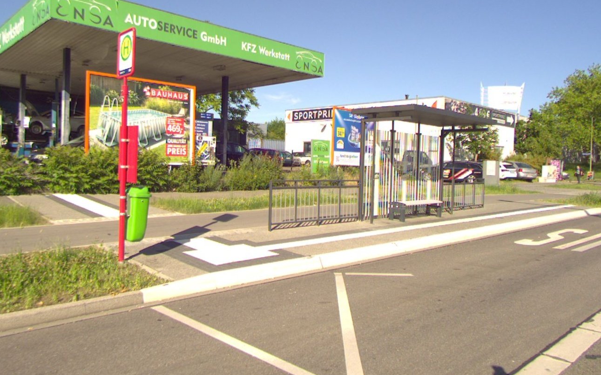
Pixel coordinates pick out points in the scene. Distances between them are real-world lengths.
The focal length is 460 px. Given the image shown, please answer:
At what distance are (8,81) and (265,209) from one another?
23.2 meters

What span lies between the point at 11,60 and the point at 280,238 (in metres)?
18.7

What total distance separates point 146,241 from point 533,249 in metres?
7.04

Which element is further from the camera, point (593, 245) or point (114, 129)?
point (114, 129)

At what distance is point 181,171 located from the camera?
614 inches

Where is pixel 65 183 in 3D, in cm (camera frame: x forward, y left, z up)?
(1248, 662, 11)

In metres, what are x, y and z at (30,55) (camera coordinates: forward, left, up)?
(19.08, 11.86, 5.56)

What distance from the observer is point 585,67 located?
81.2 meters

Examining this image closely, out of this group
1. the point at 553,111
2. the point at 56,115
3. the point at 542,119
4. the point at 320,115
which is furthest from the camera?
the point at 553,111

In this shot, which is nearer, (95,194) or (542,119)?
(95,194)

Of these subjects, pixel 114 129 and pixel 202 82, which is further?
pixel 202 82

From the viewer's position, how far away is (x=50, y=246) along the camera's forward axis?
630cm

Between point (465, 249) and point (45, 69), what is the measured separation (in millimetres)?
21477

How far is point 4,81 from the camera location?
85.8 ft

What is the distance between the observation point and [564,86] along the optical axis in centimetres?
8209

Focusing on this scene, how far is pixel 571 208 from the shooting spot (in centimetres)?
1653

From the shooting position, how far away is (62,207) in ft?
33.3

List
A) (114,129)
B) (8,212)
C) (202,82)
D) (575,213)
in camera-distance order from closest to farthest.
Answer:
(8,212) → (114,129) → (575,213) → (202,82)

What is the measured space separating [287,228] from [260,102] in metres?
44.9

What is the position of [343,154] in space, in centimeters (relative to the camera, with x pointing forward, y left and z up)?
(2247, -201, 155)

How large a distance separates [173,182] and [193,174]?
786 mm

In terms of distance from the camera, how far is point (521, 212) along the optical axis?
1465cm

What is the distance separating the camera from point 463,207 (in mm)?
15484
